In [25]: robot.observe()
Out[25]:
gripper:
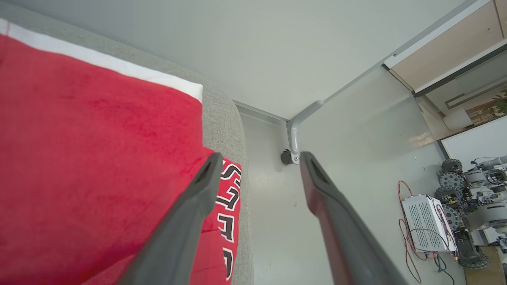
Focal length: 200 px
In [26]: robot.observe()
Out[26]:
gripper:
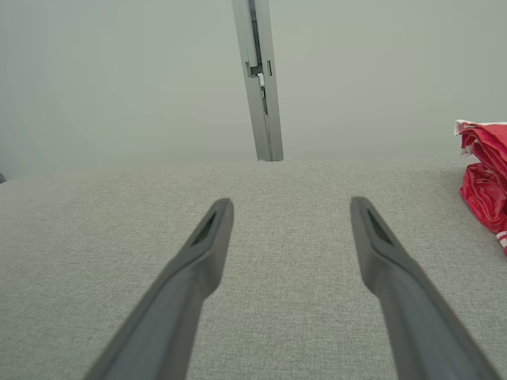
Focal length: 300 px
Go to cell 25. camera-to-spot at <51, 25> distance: 20.0 cm.
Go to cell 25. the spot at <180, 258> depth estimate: 6.0 cm.
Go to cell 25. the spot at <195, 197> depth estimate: 7.8 cm.
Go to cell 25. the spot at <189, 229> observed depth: 6.8 cm.
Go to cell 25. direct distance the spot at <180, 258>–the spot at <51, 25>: 29.8 cm.
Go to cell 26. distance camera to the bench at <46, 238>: 39.0 cm.
